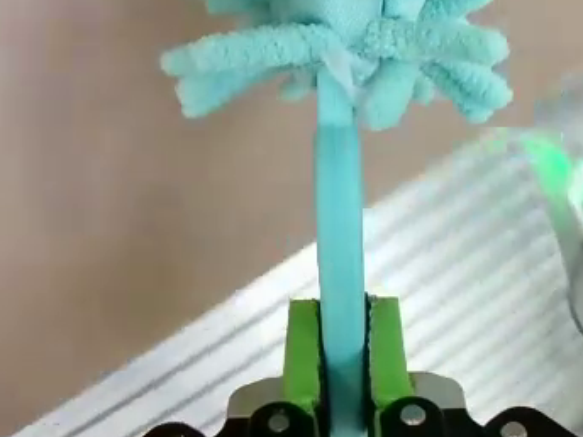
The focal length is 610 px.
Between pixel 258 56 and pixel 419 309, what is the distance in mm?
443

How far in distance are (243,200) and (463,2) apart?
0.594ft

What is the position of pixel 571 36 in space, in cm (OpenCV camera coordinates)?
(16.4, -10.7, 32.5)

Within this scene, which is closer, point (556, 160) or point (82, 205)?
point (82, 205)

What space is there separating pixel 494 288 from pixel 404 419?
46.9 centimetres

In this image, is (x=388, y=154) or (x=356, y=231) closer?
(x=356, y=231)

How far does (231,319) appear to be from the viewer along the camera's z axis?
46.8 cm

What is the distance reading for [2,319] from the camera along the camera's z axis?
26.7cm

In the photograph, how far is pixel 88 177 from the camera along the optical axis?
0.857 feet

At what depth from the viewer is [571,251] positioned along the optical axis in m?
0.56

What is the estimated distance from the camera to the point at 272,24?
4.47 inches

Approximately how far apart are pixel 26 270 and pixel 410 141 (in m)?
0.20

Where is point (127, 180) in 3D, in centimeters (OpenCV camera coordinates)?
(-7.3, -1.6, 26.8)

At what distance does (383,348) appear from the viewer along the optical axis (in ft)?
0.42

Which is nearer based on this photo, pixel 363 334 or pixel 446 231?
pixel 363 334

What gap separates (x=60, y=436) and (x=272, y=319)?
0.655ft

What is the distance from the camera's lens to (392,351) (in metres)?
0.13

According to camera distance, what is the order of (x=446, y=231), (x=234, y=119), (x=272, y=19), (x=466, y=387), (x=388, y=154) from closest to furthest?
(x=272, y=19)
(x=234, y=119)
(x=388, y=154)
(x=446, y=231)
(x=466, y=387)

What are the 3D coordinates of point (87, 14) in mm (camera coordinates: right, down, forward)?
(-87, -84, 240)

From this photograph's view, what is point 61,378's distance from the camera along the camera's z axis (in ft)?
0.94

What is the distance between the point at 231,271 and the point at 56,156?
0.10 metres

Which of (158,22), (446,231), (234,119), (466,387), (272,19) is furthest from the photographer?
(466,387)

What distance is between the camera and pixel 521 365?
593mm
